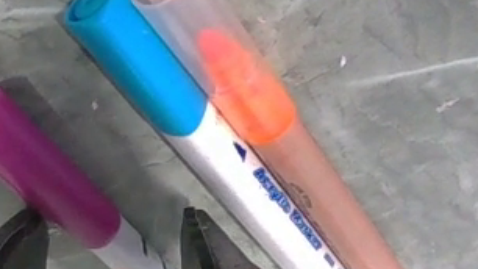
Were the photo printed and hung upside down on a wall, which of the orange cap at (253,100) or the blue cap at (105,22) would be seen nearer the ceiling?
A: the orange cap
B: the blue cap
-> A
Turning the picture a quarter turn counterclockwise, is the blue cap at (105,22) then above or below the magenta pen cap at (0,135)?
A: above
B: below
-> A
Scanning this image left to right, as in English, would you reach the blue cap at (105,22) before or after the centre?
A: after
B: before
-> B
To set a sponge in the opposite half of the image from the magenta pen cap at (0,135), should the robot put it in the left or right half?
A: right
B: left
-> A
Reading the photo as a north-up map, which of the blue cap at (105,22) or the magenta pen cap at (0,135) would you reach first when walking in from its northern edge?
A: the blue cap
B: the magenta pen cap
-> A
